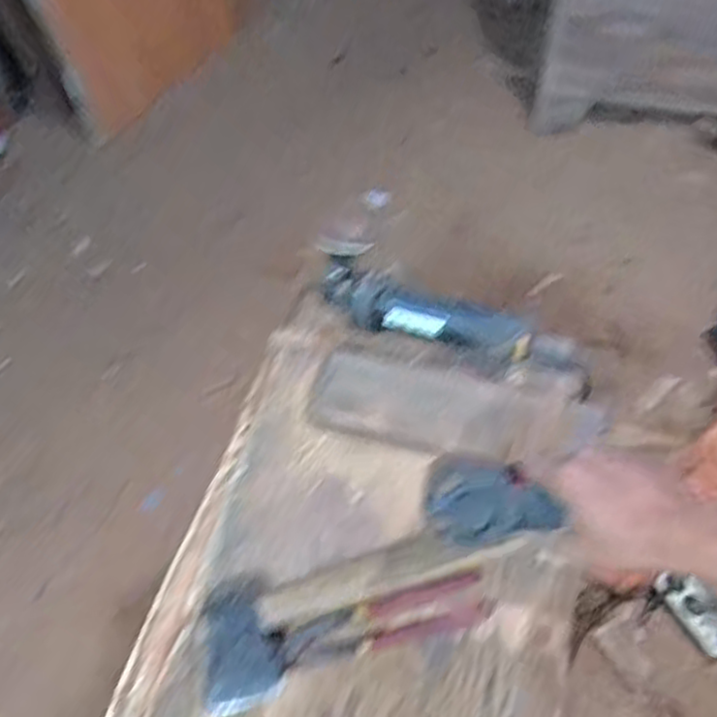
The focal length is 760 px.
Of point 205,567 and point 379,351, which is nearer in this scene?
point 205,567

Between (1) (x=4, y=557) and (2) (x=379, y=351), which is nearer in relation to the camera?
(2) (x=379, y=351)

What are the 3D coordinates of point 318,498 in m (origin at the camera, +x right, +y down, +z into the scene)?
(-0.041, 0.144, 0.783)

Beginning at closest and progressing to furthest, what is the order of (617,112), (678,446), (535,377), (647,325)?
(535,377) < (678,446) < (647,325) < (617,112)

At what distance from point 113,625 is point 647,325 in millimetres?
1401

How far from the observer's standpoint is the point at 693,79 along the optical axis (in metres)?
1.948

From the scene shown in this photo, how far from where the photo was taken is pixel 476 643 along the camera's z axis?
727 mm

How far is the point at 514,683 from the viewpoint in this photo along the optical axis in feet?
2.348

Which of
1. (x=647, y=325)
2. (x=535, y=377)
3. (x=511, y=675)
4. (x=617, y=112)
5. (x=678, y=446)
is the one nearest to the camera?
(x=511, y=675)

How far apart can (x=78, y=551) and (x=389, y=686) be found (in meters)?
1.196

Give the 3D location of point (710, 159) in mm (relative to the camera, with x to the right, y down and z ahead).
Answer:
(1039, -587, 2241)

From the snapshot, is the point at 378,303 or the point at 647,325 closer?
the point at 378,303

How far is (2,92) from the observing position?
7.893ft

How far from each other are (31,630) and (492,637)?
1.288m

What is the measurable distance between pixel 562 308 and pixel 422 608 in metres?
1.092

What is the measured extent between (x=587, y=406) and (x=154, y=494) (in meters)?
1.178

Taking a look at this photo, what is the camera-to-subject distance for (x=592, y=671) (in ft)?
4.337

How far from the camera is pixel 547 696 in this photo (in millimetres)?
714

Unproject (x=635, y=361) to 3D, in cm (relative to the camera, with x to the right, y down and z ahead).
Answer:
(62.8, 0.8, 172.6)

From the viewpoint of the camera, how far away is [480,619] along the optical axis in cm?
73.3

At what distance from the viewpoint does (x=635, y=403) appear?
169.7 centimetres

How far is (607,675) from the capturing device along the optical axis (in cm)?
132.1

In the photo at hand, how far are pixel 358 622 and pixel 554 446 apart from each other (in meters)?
0.272
